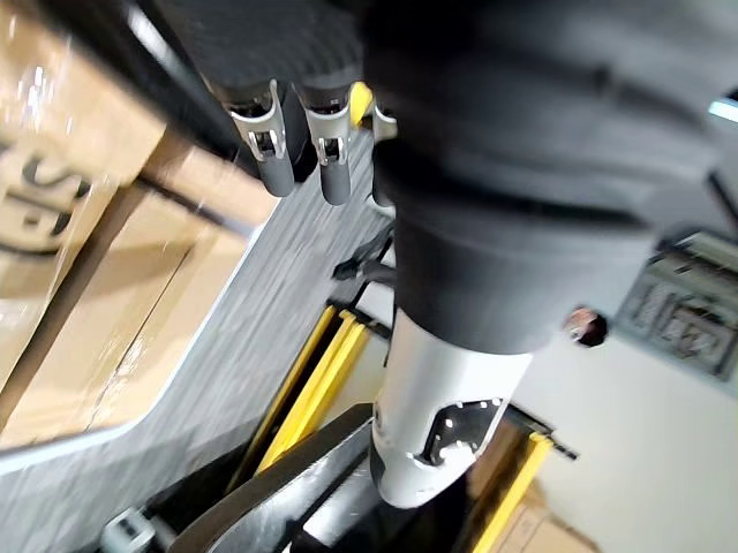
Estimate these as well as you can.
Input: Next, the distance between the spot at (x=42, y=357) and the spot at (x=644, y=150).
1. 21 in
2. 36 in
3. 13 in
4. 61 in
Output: 3. 13 in
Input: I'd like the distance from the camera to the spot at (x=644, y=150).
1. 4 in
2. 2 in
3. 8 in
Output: 2. 2 in
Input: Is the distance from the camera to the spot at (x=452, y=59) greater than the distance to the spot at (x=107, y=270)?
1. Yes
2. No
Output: 2. No
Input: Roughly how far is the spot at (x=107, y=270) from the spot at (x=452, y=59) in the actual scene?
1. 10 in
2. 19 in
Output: 1. 10 in
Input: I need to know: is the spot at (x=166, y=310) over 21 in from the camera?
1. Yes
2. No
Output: 2. No
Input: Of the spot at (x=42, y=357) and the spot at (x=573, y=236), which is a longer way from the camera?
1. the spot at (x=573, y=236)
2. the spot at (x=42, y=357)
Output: 2. the spot at (x=42, y=357)
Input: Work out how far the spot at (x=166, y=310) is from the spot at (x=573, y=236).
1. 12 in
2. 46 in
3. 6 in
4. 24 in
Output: 1. 12 in
